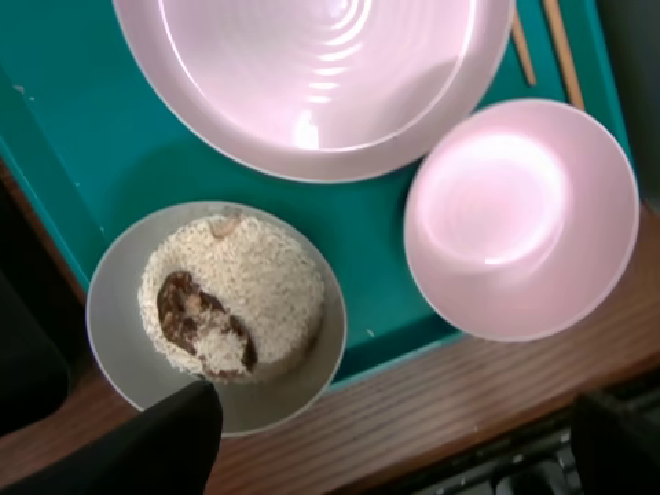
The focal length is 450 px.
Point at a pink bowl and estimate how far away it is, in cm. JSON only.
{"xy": [521, 222], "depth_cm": 26.1}
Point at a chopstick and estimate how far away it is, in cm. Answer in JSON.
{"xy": [564, 52], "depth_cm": 24.4}
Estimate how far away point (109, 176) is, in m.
0.234
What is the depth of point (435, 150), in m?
0.206
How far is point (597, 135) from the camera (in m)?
0.216
